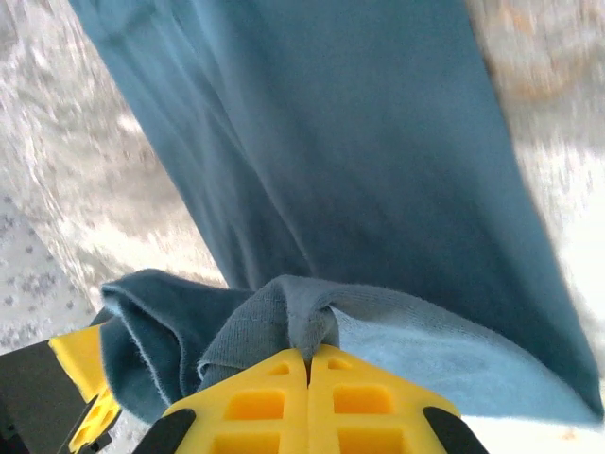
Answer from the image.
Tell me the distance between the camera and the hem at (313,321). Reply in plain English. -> The hem at (313,321) lies at roughly 9.3 cm from the camera.
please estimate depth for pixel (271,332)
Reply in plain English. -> Pixel (271,332) sits 10.2 cm from the camera.
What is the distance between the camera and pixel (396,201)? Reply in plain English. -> Pixel (396,201) is at a depth of 16.6 cm.
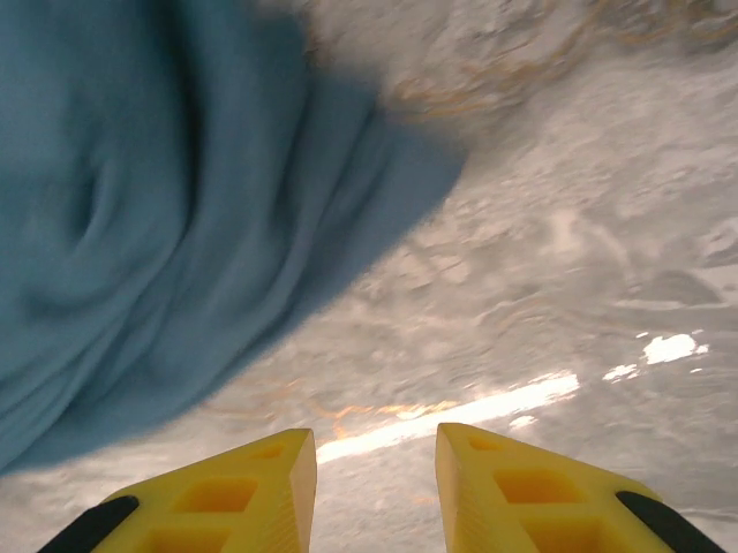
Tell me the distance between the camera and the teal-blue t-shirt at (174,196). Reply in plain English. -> The teal-blue t-shirt at (174,196) lies at roughly 18.5 cm from the camera.
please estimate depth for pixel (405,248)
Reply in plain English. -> Pixel (405,248) sits 19.4 cm from the camera.
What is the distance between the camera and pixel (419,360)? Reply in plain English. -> Pixel (419,360) is at a depth of 20.4 cm.
